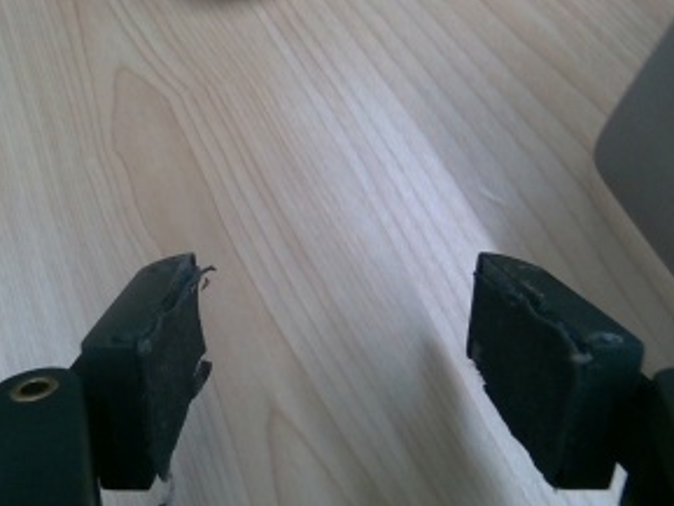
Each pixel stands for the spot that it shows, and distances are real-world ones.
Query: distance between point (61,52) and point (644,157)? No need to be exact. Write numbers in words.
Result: Nineteen centimetres
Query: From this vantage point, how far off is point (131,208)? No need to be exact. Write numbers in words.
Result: Fifteen centimetres
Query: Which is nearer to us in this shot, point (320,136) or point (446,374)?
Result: Point (446,374)
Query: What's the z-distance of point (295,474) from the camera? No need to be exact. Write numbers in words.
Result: Twelve centimetres
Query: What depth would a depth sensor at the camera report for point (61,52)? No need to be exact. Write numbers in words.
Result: Eighteen centimetres
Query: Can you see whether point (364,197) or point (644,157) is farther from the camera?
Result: Point (364,197)
